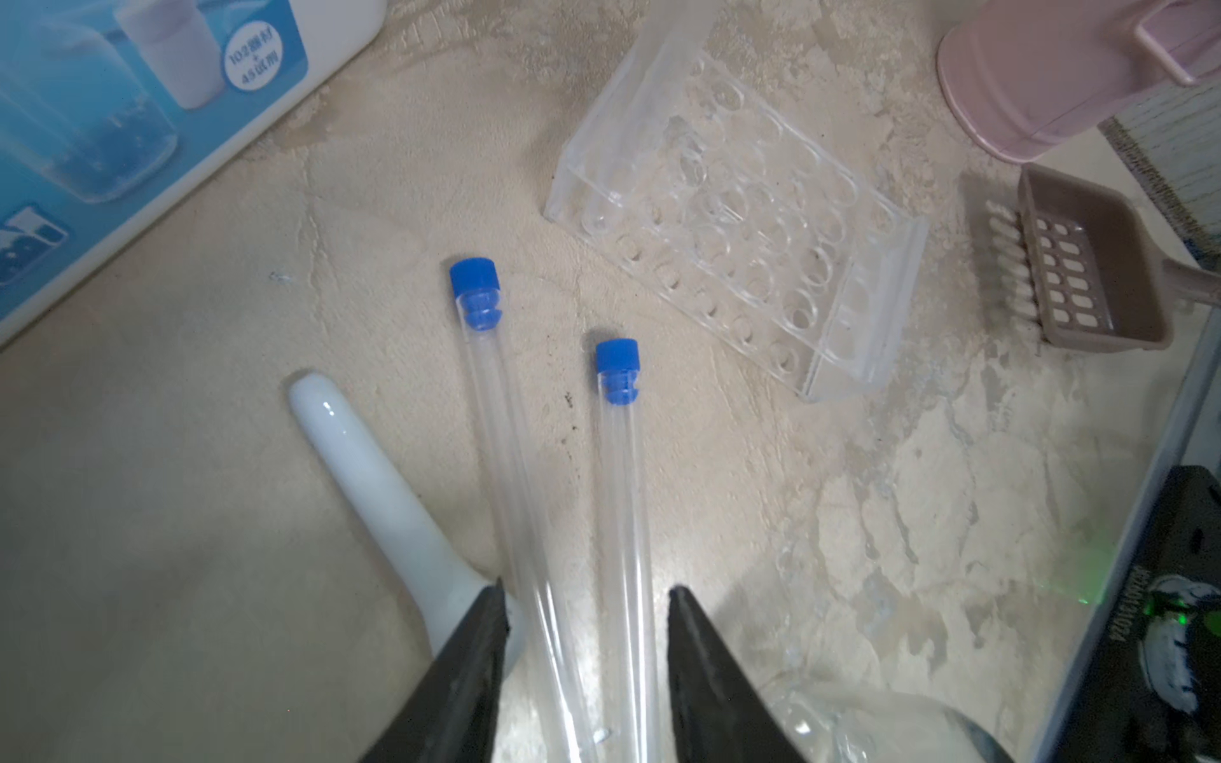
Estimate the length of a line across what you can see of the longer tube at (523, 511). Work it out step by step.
True span ≈ 1.5 cm
Opposite edges: (495, 518), (541, 508)
Span in the image = √((541 − 495)² + (518 − 508)²) = 47 px
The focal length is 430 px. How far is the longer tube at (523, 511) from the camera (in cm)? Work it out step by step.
Distance = focal length × true span ÷ span in the image = 430 × 1.5 ÷ 47 = 13.7 cm
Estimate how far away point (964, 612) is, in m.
0.18
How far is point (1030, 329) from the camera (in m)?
0.23
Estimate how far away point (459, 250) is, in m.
0.15
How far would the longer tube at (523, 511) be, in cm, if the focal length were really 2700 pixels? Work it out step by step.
Distance = focal length × true span ÷ span in the image = 2700 × 1.5 ÷ 47 = 86.2 cm
